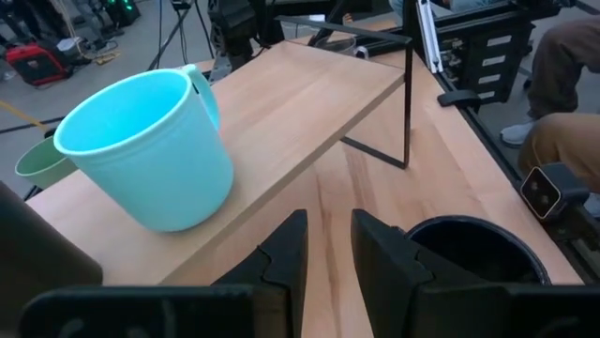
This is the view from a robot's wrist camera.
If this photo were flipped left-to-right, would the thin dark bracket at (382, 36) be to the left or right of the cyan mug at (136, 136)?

left

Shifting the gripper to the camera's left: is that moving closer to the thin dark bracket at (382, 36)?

no

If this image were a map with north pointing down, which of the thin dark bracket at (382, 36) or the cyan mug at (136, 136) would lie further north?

the cyan mug

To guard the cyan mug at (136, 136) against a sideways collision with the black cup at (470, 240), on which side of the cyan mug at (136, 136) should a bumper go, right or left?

right

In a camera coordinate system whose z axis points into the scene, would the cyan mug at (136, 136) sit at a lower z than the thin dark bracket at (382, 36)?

yes

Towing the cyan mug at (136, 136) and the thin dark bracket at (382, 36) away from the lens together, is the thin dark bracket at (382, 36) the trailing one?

no

